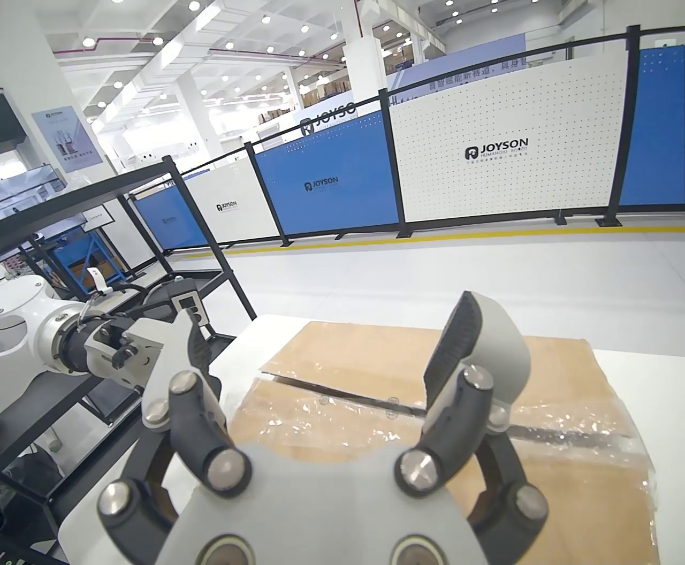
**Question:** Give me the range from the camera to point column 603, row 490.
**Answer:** 14.0cm

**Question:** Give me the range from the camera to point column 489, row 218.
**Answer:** 191.1cm

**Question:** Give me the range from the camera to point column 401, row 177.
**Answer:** 197.8cm

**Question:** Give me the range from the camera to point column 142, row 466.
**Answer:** 6.9cm

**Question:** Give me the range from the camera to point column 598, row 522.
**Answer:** 13.1cm

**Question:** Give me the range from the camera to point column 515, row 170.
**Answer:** 168.1cm

